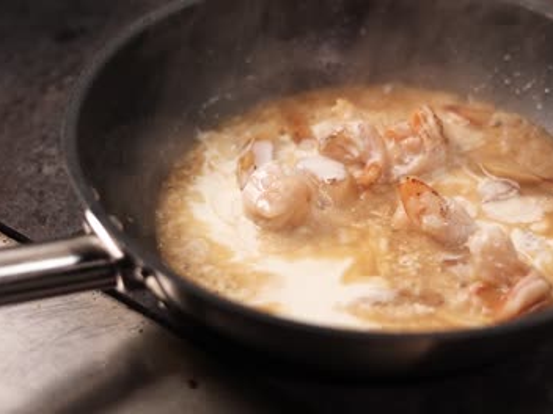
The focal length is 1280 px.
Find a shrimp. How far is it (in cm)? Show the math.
Position in the image: (505, 276)
Edge pixels: (475, 234), (531, 311)
Size in pixels = √((531 − 475)² + (311 − 234)²) = 95 px
Physical size ≈ 4.3 cm
Distance = focal length × physical size ÷ size in pixels = 1280 × 4.3 ÷ 95 = 57.9 cm
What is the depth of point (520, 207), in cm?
63.4
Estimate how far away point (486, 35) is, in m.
0.714
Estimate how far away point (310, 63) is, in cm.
73.3
